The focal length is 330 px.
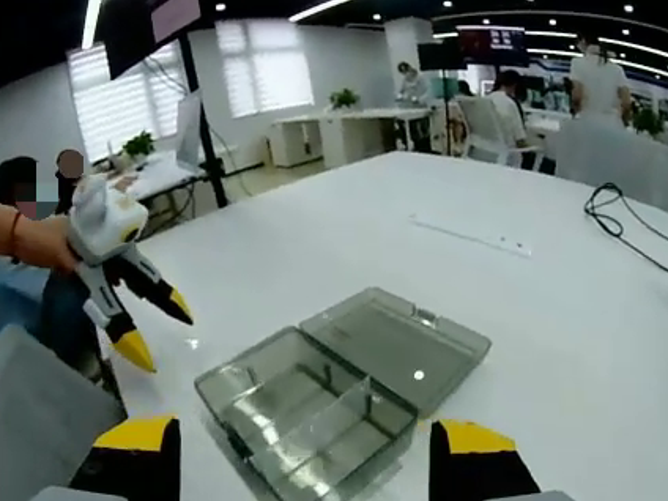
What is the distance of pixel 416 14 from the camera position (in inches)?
197.89

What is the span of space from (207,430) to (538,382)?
322 millimetres

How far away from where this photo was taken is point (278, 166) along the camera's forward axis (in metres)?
5.043

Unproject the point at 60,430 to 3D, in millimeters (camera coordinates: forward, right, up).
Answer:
(180, -231, -151)

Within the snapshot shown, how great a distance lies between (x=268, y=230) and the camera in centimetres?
68.6

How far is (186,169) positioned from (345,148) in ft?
10.665

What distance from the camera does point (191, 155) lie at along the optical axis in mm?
907

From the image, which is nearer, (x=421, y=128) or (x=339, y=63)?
(x=421, y=128)

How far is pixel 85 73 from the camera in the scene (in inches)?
133.95

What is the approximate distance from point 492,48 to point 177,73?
4279mm

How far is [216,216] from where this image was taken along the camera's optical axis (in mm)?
828

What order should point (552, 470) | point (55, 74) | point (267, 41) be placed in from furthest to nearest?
1. point (267, 41)
2. point (55, 74)
3. point (552, 470)

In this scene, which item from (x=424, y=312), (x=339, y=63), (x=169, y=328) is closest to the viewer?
(x=424, y=312)

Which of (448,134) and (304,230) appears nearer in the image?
(304,230)

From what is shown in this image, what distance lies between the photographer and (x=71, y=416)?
0.206 metres

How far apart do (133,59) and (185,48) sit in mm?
183

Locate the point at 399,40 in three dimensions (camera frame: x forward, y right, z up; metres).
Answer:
(5.179, 1.270, 3.871)

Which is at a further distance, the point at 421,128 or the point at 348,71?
the point at 348,71

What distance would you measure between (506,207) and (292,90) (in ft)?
18.045

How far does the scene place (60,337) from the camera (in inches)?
28.64

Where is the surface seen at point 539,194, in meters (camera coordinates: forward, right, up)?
(0.742, 0.536, 0.153)

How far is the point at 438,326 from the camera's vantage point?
32.6 cm

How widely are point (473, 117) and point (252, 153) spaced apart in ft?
13.043
